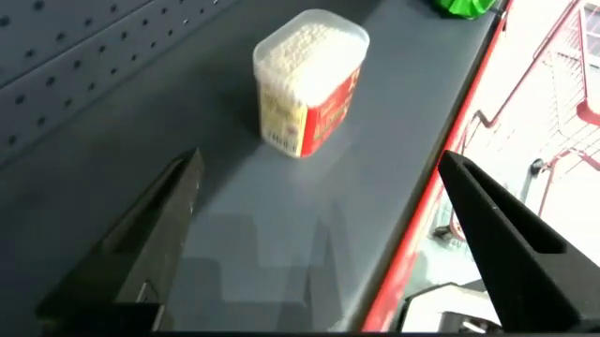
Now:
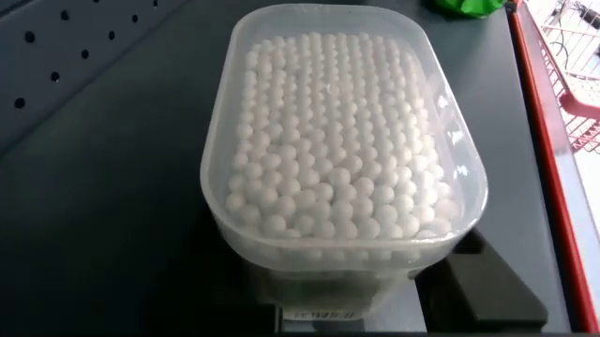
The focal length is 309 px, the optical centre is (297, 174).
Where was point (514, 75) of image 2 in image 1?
[469, 62]
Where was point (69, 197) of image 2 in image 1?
[191, 79]
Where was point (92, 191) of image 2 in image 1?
[201, 79]
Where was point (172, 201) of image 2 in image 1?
[238, 90]
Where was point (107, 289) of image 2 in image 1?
[204, 118]
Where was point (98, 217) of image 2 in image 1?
[203, 90]
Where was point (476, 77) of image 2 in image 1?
[439, 58]
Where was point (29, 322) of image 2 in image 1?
[175, 121]
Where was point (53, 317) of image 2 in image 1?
[183, 122]
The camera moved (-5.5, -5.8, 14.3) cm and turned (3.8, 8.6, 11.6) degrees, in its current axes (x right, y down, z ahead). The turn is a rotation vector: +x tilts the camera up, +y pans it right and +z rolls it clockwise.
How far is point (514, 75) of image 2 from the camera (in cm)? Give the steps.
Match in image 1: (469, 62)
Lens distortion: small
Without the rotation = (469, 62) rotated by (-3.8, -8.6, -11.6) degrees = (388, 66)
Disparity in x = 388 - 514 = -126 px
Pixels from centre = 388 - 297 = 91 px
Depth = (focal length * move right - pixels from centre * move ahead) / disparity = (309 * (-5.5) - 91 * 14.3) / (-126) = (-1699.5 - 1301.3) / (-126) = -3000.8 / (-126) = 23.8 cm
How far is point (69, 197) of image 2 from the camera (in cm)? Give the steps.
Match in image 1: (191, 79)
Lens distortion: small
Without the rotation = (191, 79) rotated by (-3.8, -8.6, -11.6) degrees = (122, 124)
Disparity in y = 124 - 197 = -73 px
Pixels from centre = 124 - 174 = -50 px
Depth = (focal length * move down - pixels from centre * move ahead) / disparity = (309 * (-5.8) - (-50) * 14.3) / (-73) = (-1792.2 - (-715)) / (-73) = -1077.2 / (-73) = 14.8 cm
